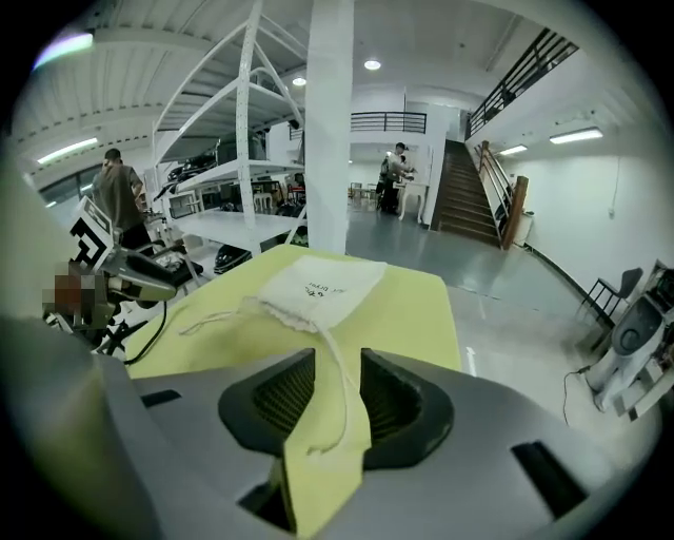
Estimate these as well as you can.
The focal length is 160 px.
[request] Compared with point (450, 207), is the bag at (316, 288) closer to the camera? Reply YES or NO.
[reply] YES
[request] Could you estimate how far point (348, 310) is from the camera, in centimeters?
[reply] Around 30.1 cm.
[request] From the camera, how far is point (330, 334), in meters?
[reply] I'd say 0.259 m.
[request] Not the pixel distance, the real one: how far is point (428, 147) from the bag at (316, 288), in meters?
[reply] Around 3.811 m, point to point.
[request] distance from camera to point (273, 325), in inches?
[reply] Estimated at 11.0 in.
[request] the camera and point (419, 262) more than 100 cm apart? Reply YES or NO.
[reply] YES
